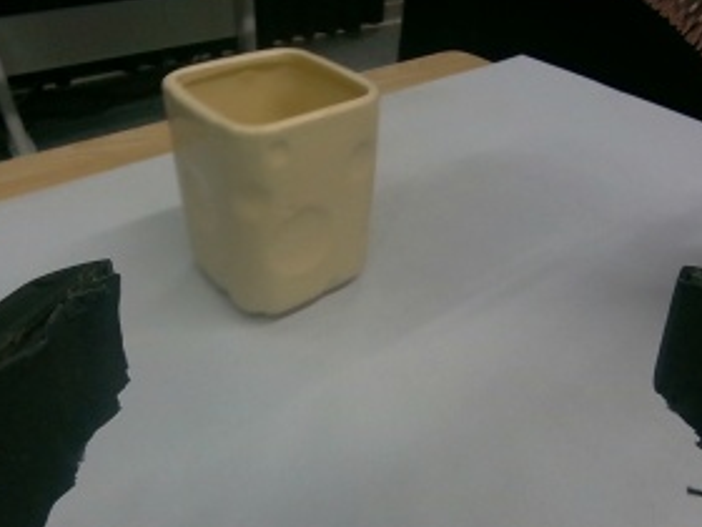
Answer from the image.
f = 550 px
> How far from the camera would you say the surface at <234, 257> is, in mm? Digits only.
264
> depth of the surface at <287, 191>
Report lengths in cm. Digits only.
23.8
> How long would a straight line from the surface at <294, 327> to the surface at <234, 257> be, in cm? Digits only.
5.1
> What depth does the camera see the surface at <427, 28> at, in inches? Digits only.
51.8
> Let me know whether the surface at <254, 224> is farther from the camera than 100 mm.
Yes.
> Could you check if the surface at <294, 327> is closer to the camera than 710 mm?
Yes.
